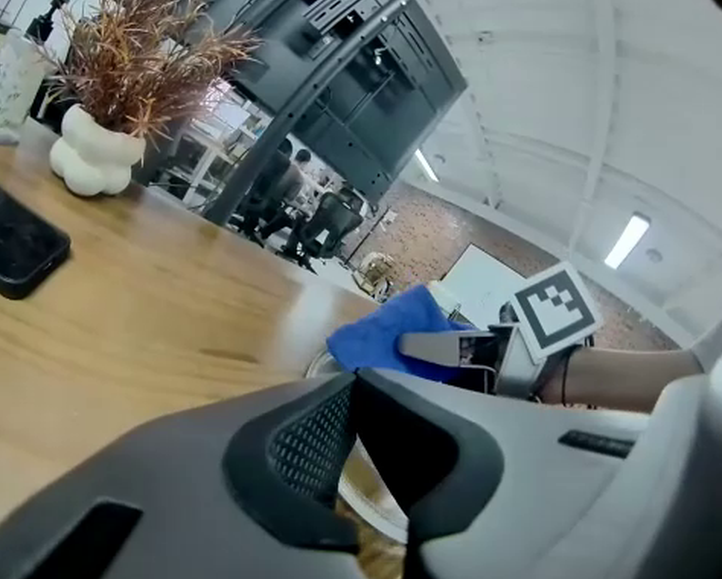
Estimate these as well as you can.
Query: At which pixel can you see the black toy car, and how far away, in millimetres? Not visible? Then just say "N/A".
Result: N/A
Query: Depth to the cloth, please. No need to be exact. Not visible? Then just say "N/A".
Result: about 260 millimeters
